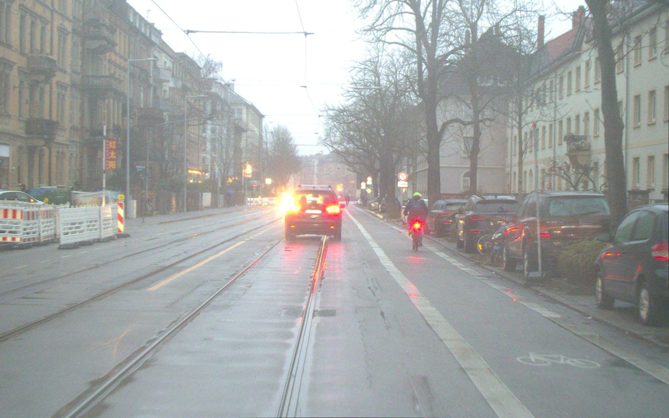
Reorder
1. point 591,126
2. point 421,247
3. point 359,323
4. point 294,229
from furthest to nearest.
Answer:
point 591,126 > point 294,229 > point 421,247 > point 359,323

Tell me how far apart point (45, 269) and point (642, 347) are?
66.2 feet

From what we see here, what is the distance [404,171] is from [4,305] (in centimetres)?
4662

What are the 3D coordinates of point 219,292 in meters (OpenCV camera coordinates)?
(-1.70, 1.32, 18.02)

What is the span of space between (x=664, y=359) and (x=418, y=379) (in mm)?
3565

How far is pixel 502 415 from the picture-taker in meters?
8.58

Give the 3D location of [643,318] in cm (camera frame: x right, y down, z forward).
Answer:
(379, 137, 1454)

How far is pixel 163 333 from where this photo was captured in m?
13.0

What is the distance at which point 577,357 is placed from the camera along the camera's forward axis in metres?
12.1

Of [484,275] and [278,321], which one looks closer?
[278,321]

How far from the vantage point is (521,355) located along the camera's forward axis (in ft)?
39.7

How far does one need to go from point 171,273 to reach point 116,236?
49.7 ft

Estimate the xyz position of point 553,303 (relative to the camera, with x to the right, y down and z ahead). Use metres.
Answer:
(3.60, 1.60, 19.40)

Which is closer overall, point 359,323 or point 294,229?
point 359,323

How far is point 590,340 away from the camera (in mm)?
14138

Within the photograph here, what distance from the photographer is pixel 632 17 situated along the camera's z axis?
23438mm

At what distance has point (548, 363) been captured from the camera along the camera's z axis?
37.3ft

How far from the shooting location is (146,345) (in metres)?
11.8

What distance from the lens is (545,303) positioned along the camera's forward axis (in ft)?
63.3

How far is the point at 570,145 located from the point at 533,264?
55914 mm

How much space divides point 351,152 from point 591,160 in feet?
50.1

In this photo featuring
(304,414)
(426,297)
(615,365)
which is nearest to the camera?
(304,414)

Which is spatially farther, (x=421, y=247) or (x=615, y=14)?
(x=421, y=247)
